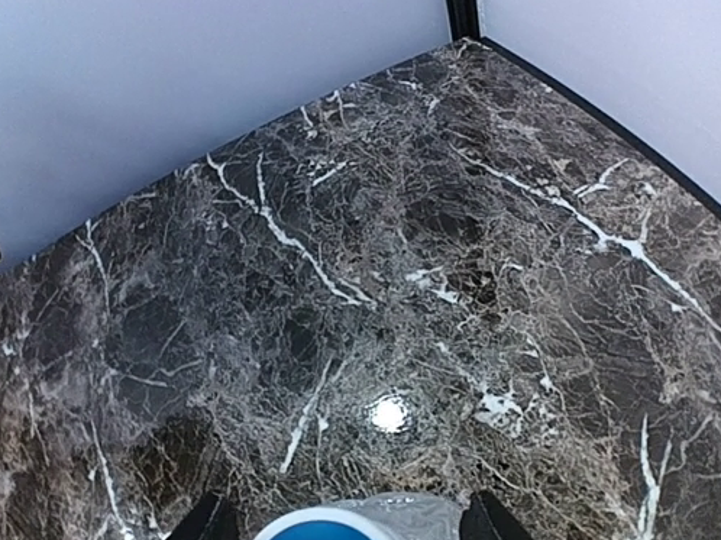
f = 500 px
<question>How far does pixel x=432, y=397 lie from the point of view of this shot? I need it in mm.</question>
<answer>306 mm</answer>
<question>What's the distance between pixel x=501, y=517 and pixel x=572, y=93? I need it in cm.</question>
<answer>49.8 cm</answer>
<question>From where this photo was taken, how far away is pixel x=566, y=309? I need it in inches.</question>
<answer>12.6 in</answer>
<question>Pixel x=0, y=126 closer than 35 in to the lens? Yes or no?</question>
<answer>yes</answer>
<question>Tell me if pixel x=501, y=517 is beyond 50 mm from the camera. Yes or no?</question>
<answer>yes</answer>
